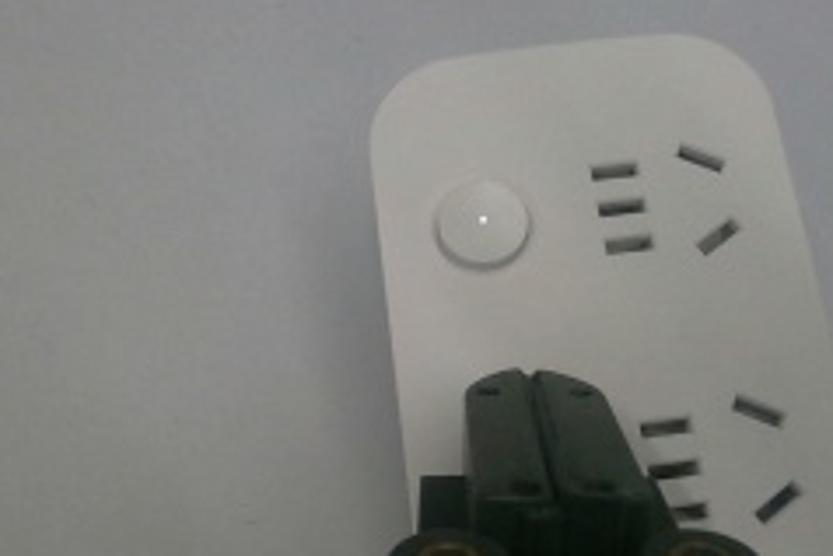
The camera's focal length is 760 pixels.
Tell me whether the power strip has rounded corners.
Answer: Yes, the power strip has rounded corners.
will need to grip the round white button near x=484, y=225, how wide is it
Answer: Maybe 0.015 m.
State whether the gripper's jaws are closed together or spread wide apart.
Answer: closed together
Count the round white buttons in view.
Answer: one
